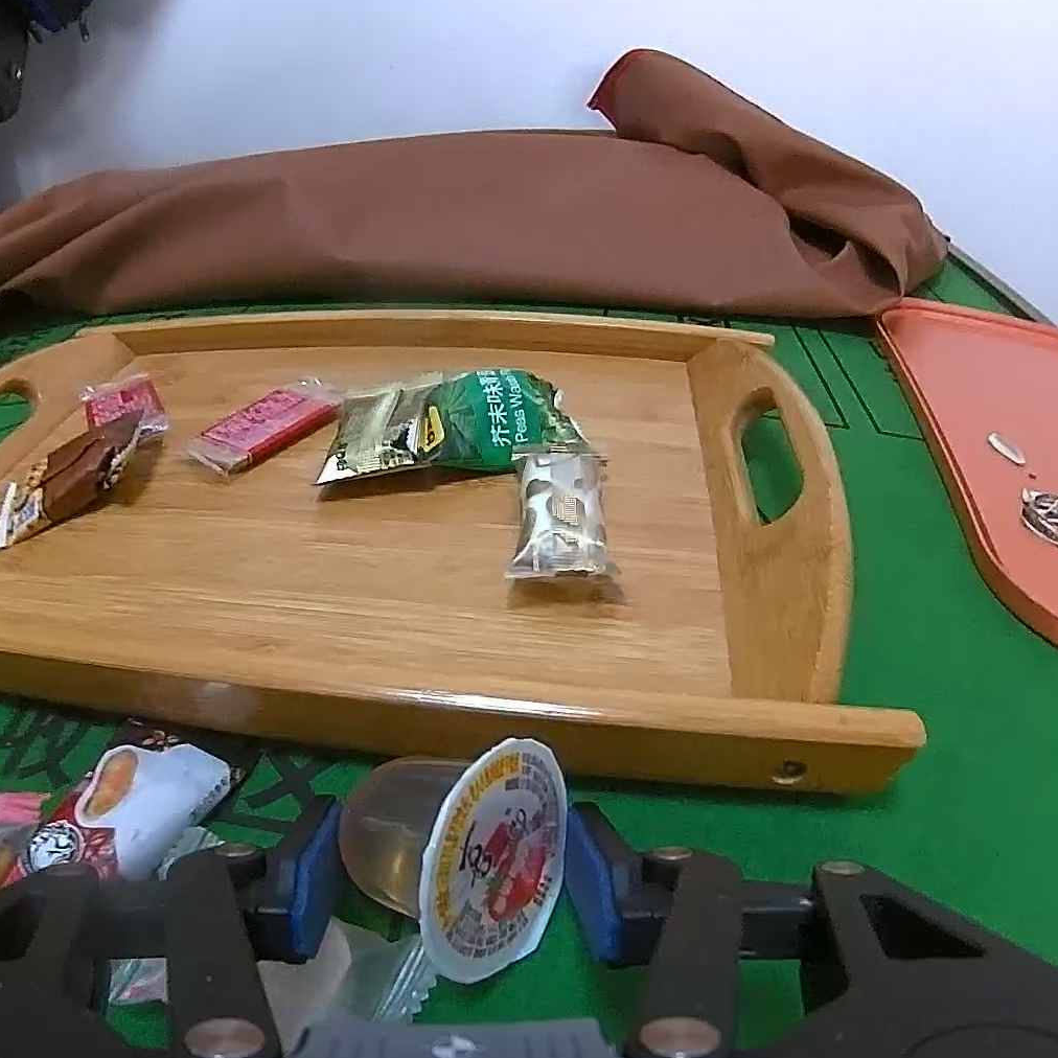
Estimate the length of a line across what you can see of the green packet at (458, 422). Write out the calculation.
True size ~ 8.5 cm
Edges: (337, 431), (567, 415)
Size in the image = sqrt((567 - 337)**2 + (431 - 415)**2) = 231 px
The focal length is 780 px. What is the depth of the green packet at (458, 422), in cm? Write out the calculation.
Depth = focal length * true size / size in the image = 780 * 8.5 / 231 = 28.7 cm
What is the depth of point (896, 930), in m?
0.077
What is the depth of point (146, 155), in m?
0.918
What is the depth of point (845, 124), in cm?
72.5
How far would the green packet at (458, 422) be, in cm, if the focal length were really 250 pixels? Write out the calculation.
Depth = focal length * true size / size in the image = 250 * 8.5 / 231 = 9.2 cm
